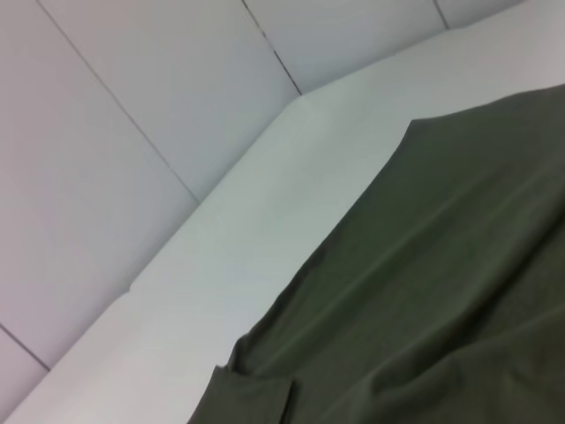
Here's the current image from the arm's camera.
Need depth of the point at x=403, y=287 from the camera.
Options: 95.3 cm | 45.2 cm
45.2 cm

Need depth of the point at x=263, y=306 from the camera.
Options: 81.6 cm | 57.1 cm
57.1 cm

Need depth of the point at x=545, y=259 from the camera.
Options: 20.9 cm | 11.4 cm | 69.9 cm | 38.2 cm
38.2 cm

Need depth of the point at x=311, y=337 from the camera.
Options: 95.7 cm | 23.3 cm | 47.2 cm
47.2 cm

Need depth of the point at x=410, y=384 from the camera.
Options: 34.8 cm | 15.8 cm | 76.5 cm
34.8 cm

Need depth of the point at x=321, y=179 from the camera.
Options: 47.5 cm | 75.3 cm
75.3 cm

